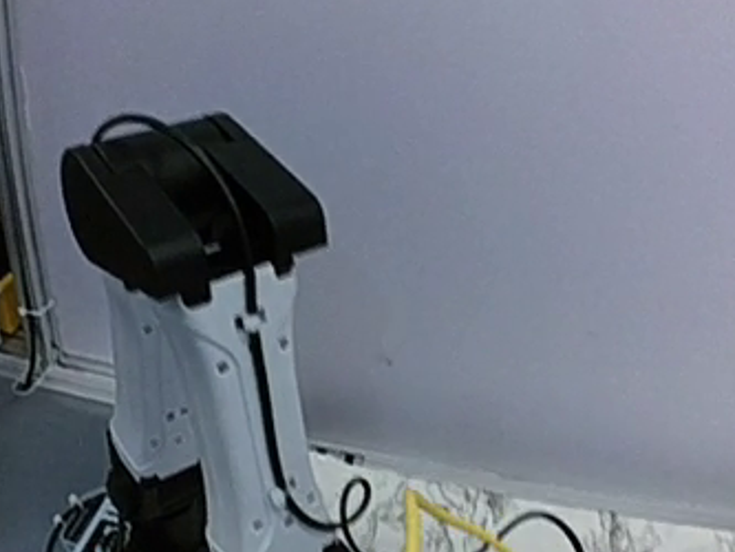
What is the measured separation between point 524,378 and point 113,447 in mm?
391

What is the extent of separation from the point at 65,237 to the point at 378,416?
15.05 inches

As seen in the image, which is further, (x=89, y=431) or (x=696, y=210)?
(x=89, y=431)

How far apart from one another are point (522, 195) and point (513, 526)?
0.999 ft

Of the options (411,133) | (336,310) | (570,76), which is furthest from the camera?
(336,310)

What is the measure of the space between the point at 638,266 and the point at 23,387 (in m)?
0.661

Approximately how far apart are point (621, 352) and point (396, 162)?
0.904ft

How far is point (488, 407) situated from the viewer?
29.59 inches

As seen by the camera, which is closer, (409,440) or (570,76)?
(570,76)

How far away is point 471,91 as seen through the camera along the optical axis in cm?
60.8

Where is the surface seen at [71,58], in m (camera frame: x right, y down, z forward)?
(-0.278, -0.207, 0.665)

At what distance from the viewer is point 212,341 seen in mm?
341

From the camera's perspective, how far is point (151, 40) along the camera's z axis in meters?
0.642

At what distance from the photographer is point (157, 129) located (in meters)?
0.382

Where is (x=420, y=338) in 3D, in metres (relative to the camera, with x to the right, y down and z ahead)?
(0.051, 0.060, 0.730)

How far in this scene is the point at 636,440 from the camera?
732mm

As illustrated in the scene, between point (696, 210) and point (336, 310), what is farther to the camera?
point (336, 310)

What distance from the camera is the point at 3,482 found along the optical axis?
0.674 m

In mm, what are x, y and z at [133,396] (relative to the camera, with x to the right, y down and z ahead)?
(-156, 79, 488)

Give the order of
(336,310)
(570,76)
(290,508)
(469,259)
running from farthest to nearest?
(336,310)
(469,259)
(570,76)
(290,508)

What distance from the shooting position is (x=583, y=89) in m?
0.586

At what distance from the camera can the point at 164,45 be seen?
2.104 feet

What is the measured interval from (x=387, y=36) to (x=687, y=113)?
25.2 centimetres
